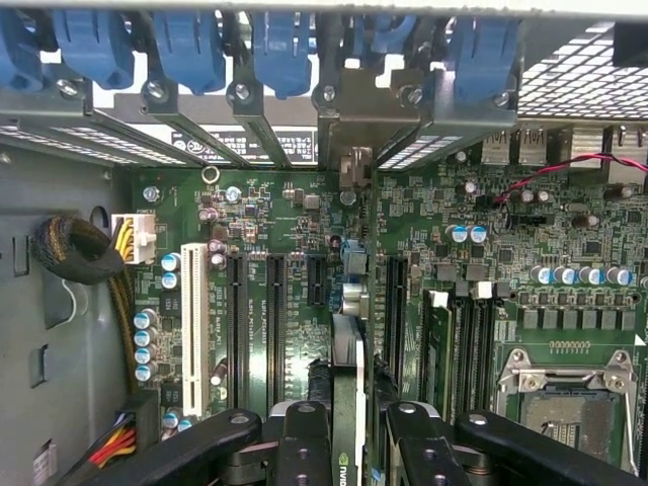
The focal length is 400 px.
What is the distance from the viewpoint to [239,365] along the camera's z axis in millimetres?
207

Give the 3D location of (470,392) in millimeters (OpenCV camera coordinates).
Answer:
(78, 77, 210)

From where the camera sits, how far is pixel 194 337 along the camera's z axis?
7.66 inches

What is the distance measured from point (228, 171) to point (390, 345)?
122 millimetres

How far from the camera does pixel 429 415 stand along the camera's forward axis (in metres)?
0.106

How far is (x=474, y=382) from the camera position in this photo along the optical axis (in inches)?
8.29

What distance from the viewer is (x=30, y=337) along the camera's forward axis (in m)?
0.144

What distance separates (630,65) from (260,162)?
0.469 ft

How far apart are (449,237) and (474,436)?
0.123m

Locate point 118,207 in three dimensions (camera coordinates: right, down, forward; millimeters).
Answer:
(-102, -20, 198)

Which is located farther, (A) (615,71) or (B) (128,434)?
(B) (128,434)

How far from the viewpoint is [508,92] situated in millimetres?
93

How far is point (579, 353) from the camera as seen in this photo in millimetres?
211

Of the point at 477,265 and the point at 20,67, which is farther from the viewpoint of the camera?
the point at 477,265

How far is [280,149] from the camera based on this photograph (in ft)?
0.484

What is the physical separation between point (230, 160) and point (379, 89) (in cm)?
10.6

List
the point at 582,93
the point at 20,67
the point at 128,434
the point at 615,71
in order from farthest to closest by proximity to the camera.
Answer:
the point at 128,434
the point at 582,93
the point at 615,71
the point at 20,67
